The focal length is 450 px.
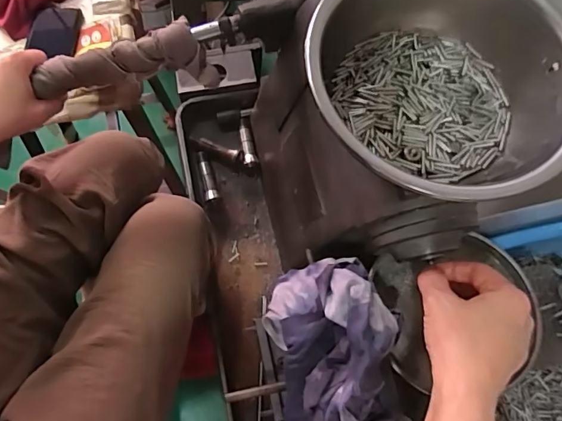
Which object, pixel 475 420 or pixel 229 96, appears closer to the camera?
pixel 475 420

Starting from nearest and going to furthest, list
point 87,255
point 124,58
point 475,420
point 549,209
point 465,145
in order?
point 475,420
point 465,145
point 124,58
point 87,255
point 549,209

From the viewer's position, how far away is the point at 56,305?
0.448m

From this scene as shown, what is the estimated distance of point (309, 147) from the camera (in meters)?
0.460

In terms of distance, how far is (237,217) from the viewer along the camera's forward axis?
0.620 meters

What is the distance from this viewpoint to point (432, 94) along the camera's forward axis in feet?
1.179

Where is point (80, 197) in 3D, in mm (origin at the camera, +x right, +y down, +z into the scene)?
(-213, -14, 453)

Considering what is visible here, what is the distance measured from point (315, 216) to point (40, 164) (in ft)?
0.994

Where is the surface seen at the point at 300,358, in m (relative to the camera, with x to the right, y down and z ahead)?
(0.012, 0.112, 0.353)

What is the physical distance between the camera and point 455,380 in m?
0.301

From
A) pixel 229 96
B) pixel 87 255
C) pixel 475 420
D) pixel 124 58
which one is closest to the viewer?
pixel 475 420

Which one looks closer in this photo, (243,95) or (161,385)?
(161,385)

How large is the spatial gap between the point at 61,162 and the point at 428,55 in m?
0.374

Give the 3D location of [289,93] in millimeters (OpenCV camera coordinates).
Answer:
(6, -122, 474)

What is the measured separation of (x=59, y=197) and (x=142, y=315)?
5.86 inches

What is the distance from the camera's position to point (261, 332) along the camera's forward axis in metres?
0.403

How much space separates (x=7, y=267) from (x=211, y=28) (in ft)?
1.002

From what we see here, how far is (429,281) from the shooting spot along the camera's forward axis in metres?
0.354

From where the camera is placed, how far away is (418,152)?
1.132ft

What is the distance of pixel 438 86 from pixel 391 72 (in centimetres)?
3.6

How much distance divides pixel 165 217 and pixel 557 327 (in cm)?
38.7

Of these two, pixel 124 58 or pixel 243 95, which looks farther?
pixel 243 95

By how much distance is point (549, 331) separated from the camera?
45.6cm
